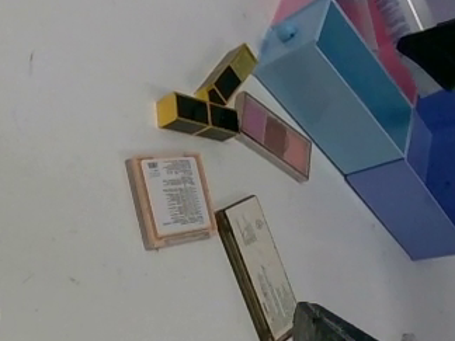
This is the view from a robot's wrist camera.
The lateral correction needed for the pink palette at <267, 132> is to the right.
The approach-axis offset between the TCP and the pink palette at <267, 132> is 33.7 cm.
